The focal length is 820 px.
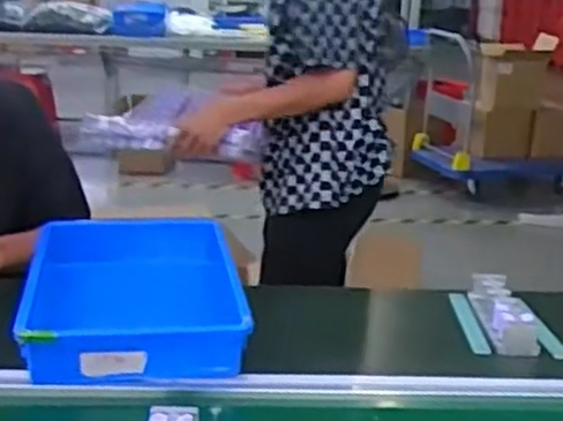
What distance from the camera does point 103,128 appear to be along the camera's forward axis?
1.782m

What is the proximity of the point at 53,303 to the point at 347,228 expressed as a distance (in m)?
0.765

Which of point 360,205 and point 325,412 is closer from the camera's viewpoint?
point 325,412

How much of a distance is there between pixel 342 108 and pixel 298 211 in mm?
234

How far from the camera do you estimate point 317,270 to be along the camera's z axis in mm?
1795

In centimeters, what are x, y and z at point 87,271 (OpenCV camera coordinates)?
(-30.9, 9.7, 130.3)

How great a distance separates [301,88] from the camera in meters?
1.749

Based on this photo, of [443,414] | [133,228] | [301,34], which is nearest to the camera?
[443,414]

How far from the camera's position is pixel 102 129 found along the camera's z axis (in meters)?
1.779

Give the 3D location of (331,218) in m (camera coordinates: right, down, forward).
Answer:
(0.108, 0.018, 1.778)

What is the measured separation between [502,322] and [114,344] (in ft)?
1.795

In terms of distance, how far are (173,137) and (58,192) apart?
295 millimetres

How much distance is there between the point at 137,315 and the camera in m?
1.374

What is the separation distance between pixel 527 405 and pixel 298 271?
32.83 inches

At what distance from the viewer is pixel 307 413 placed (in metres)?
0.996

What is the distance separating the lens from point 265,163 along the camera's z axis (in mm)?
1811

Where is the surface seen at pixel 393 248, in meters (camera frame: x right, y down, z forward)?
(0.331, 0.113, 2.421)

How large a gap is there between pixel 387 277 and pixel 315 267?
0.675 meters

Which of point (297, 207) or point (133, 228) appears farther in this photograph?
point (297, 207)

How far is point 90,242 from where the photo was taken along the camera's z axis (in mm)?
1321

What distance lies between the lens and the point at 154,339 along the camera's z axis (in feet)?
3.366

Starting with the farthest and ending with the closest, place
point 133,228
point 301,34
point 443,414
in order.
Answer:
point 301,34 > point 133,228 > point 443,414
